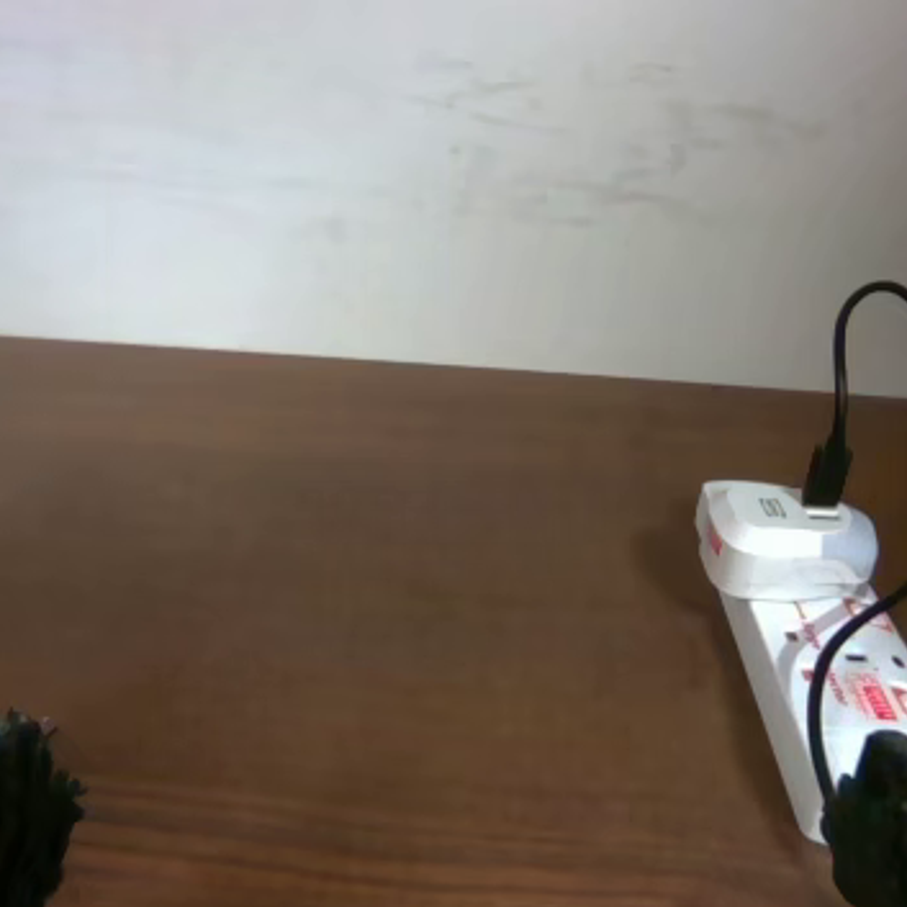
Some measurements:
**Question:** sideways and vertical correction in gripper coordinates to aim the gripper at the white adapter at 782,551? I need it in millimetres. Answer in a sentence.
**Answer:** It's 134 mm right and 108 mm down in the gripper's frame.

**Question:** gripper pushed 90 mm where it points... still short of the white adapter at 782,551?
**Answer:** Yep

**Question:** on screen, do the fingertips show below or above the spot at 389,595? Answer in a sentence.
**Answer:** The fingertips appear below the spot at 389,595 in the image.

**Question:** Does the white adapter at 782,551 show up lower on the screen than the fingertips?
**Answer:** Nope.

